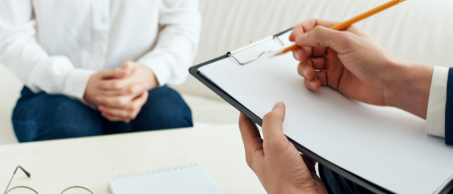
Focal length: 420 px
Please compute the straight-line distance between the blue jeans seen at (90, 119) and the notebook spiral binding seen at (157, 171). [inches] 11.8 inches
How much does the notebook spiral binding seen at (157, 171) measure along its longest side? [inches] 5.8 inches
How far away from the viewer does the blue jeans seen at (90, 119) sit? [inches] 35.9 inches
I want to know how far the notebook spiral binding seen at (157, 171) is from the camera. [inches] 27.1 inches
